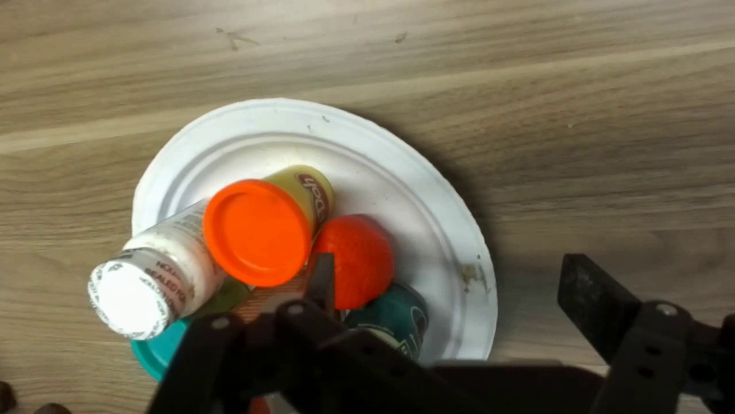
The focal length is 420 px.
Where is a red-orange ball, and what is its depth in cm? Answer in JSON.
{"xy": [362, 259], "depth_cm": 19.8}
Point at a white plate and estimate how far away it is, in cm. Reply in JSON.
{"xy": [448, 212], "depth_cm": 19.8}
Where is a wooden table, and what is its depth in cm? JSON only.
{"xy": [603, 172], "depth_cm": 19.3}
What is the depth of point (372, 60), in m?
0.204
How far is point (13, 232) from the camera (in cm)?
31.5
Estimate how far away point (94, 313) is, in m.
0.322
